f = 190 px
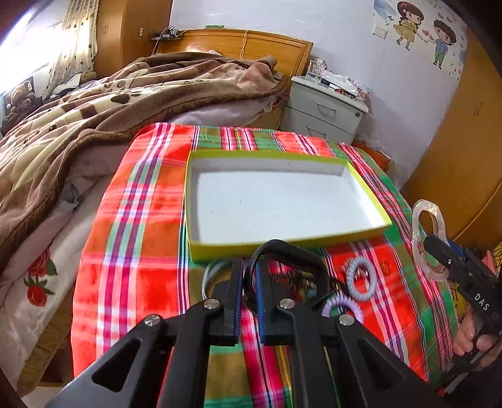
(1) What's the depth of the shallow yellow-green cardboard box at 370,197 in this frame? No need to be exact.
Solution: About 0.27 m.
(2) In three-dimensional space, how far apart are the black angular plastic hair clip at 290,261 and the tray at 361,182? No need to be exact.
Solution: About 0.24 m.
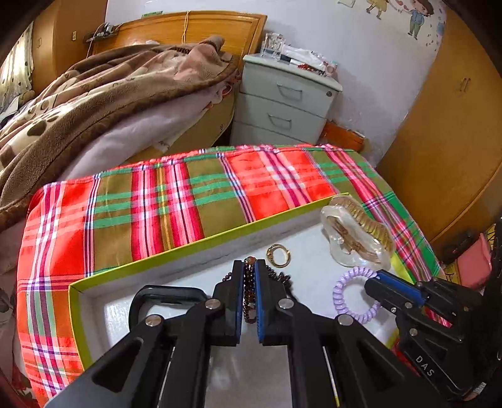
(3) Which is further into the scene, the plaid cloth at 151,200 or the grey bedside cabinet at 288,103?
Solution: The grey bedside cabinet.
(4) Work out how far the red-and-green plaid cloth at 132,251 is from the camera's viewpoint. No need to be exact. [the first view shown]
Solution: About 0.17 m.
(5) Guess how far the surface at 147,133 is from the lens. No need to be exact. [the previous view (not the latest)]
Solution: About 0.32 m.
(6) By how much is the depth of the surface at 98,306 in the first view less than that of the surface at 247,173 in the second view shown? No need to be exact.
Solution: 0.10 m.
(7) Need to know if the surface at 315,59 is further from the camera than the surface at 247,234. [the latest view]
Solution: Yes.
